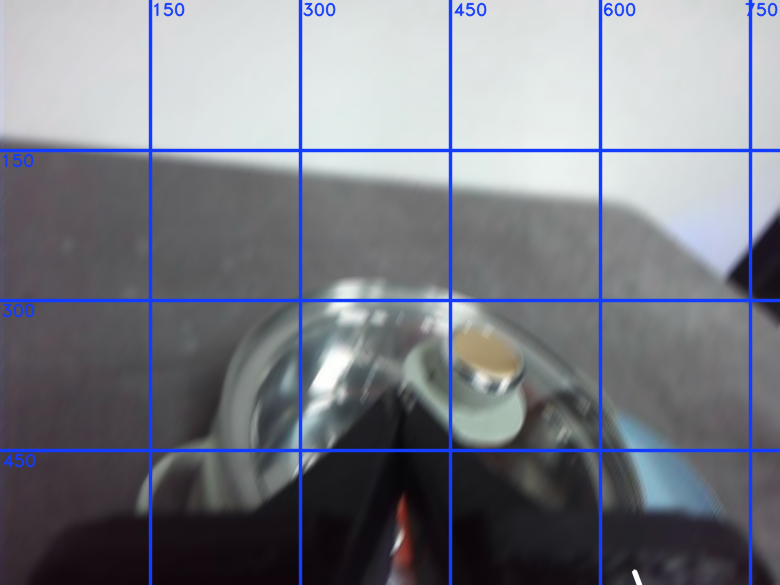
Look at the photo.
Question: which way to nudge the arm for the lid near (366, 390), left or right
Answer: left

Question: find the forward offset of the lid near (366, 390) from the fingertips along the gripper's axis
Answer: 20.3 centimeters

